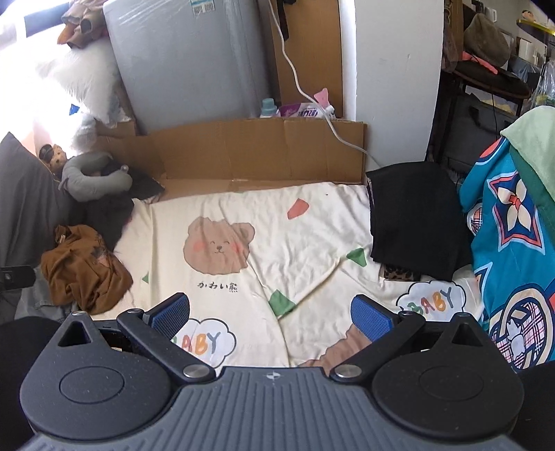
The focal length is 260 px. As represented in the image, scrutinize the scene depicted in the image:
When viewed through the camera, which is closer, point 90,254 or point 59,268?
point 59,268

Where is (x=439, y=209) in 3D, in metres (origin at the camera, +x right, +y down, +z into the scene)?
(0.399, -0.058, 0.523)

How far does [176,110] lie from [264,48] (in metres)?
0.391

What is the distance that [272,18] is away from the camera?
2.102 feet

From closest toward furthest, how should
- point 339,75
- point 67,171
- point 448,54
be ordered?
point 448,54, point 67,171, point 339,75

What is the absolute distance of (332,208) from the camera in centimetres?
68.0

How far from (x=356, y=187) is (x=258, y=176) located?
1.057ft

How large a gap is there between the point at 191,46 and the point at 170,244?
581 mm

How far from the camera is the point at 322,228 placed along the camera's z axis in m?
0.646

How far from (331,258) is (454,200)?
14.18 inches

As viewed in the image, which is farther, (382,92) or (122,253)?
(122,253)

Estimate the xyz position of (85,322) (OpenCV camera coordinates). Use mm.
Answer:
(-67, 32, 69)

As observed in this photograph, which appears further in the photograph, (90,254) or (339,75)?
(339,75)

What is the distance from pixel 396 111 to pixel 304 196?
1.176 feet

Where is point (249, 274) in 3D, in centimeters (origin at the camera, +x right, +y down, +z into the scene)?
(-5.6, 9.3, 58.3)

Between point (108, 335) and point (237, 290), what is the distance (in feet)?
1.622

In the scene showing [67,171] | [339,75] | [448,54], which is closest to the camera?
[448,54]

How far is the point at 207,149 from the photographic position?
0.802 meters

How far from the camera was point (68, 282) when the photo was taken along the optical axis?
1.704ft

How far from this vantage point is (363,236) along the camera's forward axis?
2.006 ft

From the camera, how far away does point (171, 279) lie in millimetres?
597

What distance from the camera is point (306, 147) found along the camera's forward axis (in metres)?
0.715

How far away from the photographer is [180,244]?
67.0 centimetres
